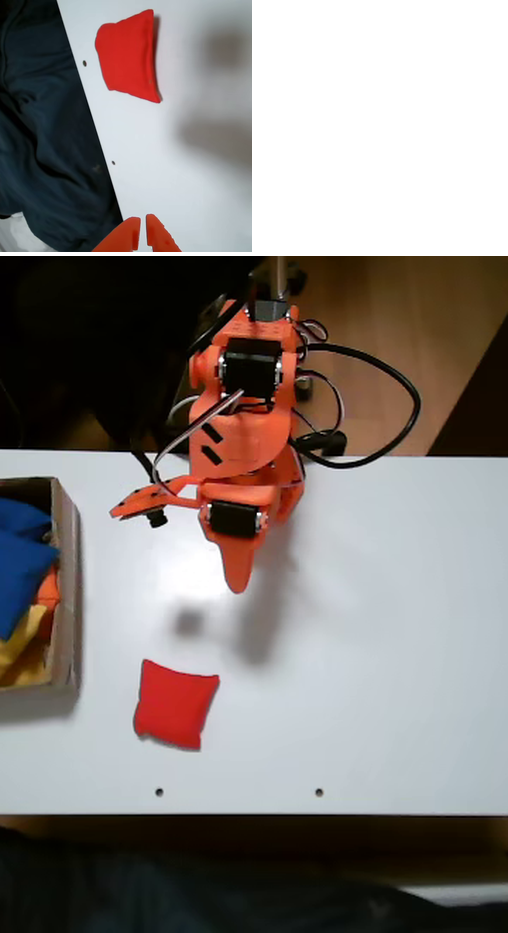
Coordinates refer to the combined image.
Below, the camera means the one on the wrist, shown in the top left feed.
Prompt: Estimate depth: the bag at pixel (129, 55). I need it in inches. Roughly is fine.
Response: 7

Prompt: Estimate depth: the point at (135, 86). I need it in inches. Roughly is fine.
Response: 7

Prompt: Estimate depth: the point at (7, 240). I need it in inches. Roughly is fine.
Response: 41

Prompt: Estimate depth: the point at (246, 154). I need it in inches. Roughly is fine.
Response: 6

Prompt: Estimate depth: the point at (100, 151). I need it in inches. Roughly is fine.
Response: 17

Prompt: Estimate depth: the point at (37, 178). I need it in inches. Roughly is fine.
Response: 18

